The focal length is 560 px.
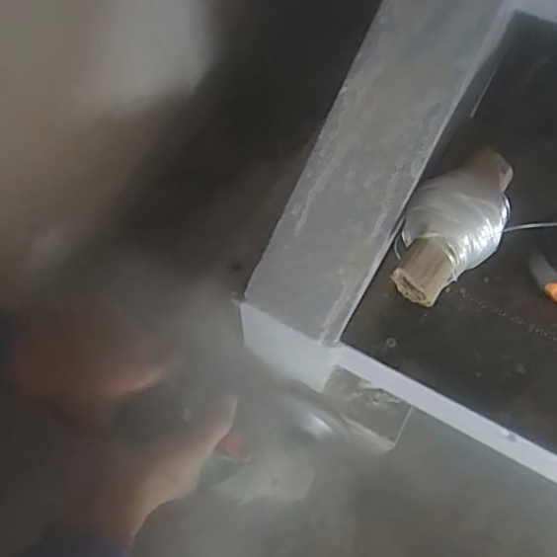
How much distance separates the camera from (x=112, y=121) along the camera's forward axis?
1.912ft

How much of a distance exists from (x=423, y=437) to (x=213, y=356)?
0.253 metres

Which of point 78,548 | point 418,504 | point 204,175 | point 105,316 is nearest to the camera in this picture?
point 78,548

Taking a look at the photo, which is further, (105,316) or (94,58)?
(94,58)

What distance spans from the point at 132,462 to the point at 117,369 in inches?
2.84

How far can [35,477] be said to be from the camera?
0.391 meters

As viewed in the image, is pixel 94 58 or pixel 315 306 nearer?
pixel 315 306

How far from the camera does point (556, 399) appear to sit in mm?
421

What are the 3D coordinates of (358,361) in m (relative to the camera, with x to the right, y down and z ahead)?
(0.063, 0.066, 0.442)

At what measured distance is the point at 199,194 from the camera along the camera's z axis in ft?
2.382

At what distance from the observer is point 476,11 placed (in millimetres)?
414

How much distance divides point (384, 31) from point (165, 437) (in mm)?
365

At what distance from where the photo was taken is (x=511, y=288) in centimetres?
45.9

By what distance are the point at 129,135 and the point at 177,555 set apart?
441 millimetres

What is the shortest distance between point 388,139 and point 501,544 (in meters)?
0.430

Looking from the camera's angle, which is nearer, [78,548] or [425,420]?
[78,548]

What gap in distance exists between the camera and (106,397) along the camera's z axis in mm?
431

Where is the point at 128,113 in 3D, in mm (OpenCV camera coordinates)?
(-159, -176, 593)

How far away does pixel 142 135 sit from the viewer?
0.626 meters

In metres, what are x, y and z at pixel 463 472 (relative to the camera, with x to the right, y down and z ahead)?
(0.198, 0.207, 0.596)

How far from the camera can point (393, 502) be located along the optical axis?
58.7 centimetres

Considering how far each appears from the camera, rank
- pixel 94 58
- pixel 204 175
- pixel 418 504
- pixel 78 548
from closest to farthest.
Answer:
pixel 78 548 < pixel 94 58 < pixel 418 504 < pixel 204 175

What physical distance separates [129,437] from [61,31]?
0.344m
